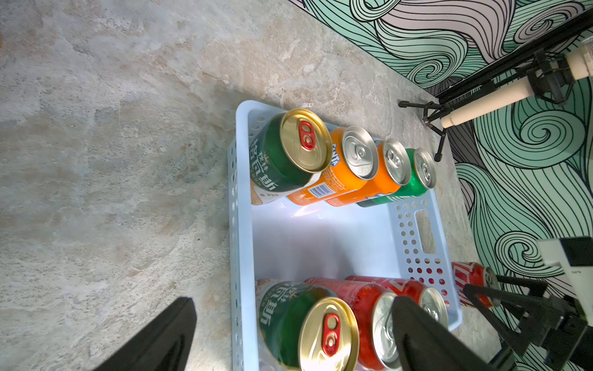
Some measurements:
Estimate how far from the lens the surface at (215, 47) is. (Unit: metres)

Roughly 0.282 metres

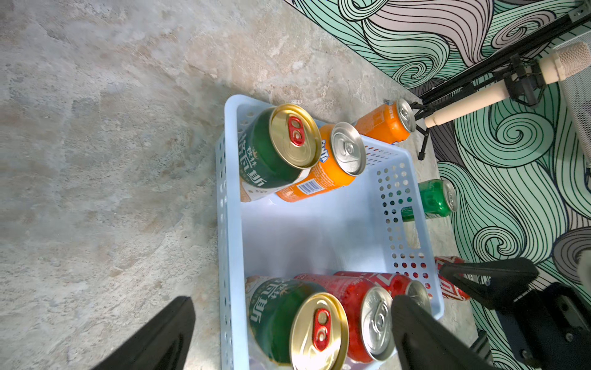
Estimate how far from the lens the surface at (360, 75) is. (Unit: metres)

Roughly 0.513 metres

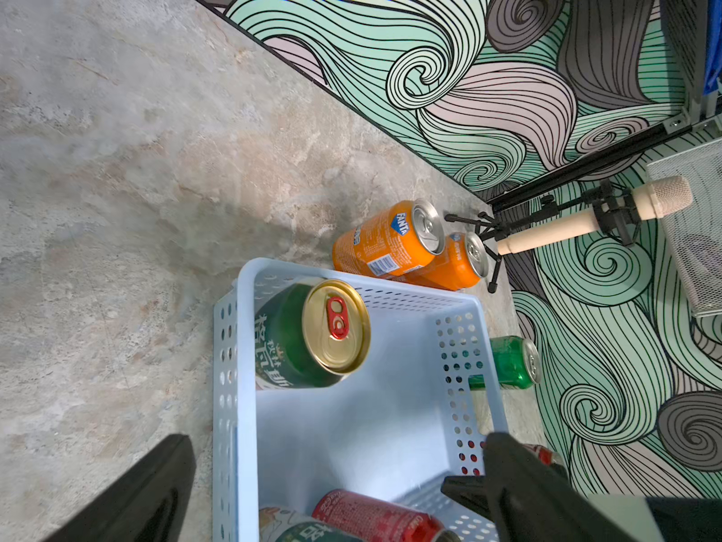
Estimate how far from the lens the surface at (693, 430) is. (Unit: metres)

Roughly 0.617 metres

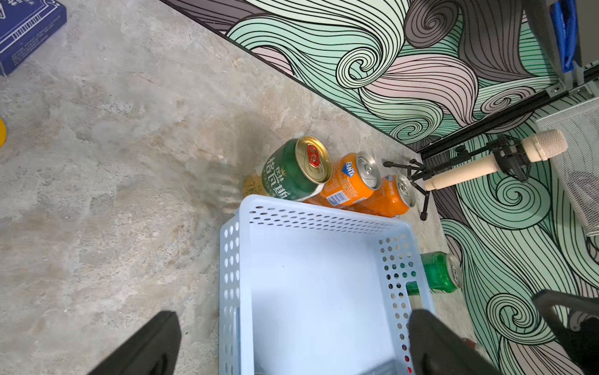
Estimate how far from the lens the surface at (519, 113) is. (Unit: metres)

Roughly 0.715 metres

